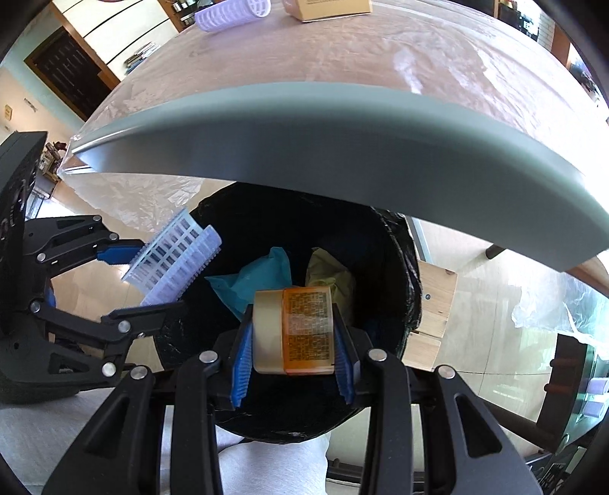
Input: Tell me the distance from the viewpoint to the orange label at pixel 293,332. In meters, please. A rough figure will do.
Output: 0.09 meters, roughly.
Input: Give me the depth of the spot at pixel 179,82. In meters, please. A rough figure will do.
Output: 0.11 meters from the camera.
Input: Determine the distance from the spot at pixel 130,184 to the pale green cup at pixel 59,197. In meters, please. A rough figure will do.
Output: I can't find the pale green cup in this picture.
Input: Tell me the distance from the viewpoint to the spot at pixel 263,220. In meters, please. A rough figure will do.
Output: Roughly 0.23 meters from the viewpoint.
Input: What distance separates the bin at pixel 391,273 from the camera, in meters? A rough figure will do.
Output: 0.17 meters.
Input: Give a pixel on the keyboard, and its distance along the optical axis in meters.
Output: This photo doesn't show any keyboard.
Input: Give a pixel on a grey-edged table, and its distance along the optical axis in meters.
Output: 342,125, 0.04 meters
